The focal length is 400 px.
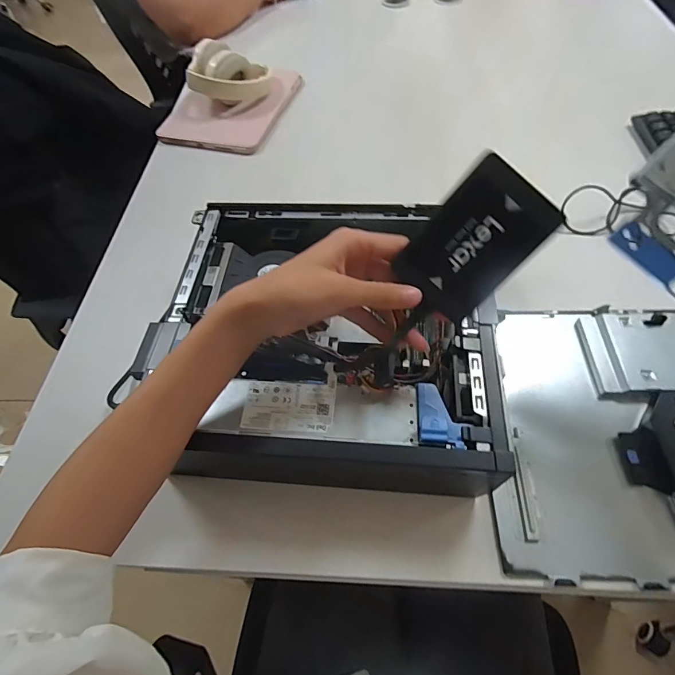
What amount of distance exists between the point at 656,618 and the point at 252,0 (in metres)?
1.714

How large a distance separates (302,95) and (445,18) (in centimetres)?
45.3

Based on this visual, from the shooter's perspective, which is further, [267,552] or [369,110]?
[369,110]

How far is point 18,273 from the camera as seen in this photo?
71.4 cm

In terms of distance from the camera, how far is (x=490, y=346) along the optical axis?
346 millimetres

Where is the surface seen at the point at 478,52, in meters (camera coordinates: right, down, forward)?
(0.291, -0.590, 0.830)

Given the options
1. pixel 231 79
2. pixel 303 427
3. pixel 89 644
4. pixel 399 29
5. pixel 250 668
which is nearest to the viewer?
pixel 89 644

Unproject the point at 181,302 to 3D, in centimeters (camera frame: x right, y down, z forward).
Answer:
(-15.6, -3.5, 40.3)

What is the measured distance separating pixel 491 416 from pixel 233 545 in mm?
262

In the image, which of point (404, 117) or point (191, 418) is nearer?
point (191, 418)

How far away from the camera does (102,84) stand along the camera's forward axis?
68.4cm

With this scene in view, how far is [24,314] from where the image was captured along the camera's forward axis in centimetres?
74.3

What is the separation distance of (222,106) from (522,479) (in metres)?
0.757

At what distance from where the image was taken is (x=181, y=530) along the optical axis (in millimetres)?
369

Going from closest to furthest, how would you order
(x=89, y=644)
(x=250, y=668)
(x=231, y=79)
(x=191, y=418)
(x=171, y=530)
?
(x=89, y=644) → (x=191, y=418) → (x=171, y=530) → (x=250, y=668) → (x=231, y=79)

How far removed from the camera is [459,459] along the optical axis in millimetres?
303

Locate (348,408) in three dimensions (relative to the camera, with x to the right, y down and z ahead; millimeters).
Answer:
(9, 60, 339)

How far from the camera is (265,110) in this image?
73.5 centimetres

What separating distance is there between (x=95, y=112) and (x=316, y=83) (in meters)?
0.395

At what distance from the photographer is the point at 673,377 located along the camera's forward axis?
398 mm

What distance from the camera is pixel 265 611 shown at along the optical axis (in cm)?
57.2

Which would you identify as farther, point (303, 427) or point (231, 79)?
point (231, 79)
